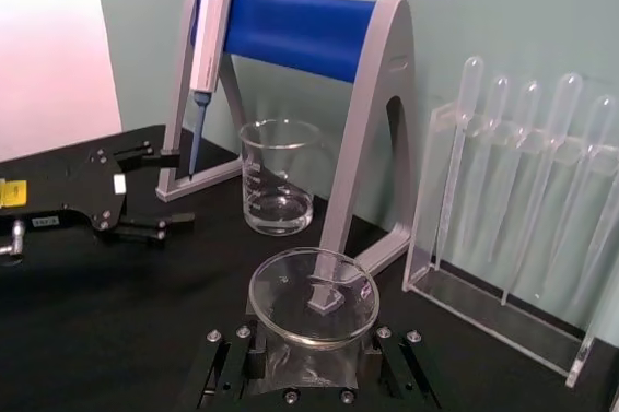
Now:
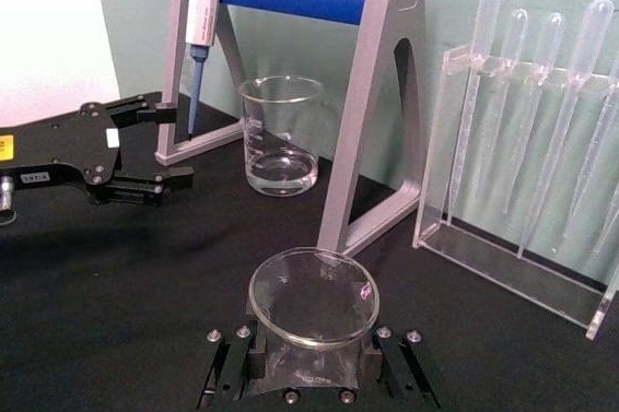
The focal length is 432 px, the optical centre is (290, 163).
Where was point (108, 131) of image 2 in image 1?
[116, 177]
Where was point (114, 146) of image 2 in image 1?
[120, 192]
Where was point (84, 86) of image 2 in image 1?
[87, 116]
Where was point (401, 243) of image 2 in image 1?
[392, 286]
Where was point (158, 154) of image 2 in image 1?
[158, 190]
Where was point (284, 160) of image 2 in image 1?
[281, 199]
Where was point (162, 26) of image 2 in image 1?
[165, 64]
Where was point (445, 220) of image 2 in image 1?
[434, 263]
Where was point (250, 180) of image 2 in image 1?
[248, 219]
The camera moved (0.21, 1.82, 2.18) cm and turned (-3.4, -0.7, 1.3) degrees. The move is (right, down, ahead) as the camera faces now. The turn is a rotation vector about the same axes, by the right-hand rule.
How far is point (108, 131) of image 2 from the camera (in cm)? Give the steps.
Same point in image 1: (116, 177)
Lens distortion: small
With the camera's turn undone = (116, 177) rotated by (3.4, 0.7, -1.3) degrees = (122, 155)
Parallax in y = 155 - 131 = 24 px
Pixels from centre = 155 - 163 = -8 px
Depth = (focal length × move down - pixels from centre × move ahead) / parallax = (432 × 1.82 - (-8) × 2.18) / 24 = (786.24 - (-17.44)) / 24 = 803.68 / 24 = 33.5 cm
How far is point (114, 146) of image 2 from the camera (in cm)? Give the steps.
Same point in image 1: (120, 192)
Lens distortion: small
With the camera's turn undone = (120, 192) rotated by (3.4, 0.7, -1.3) degrees = (127, 170)
Parallax in y = 170 - 146 = 24 px
Pixels from centre = 170 - 163 = 7 px
Depth = (focal length × move down - pixels from centre × move ahead) / parallax = (432 × 1.82 - 7 × 2.18) / 24 = (786.24 - 15.26) / 24 = 770.98 / 24 = 32.1 cm
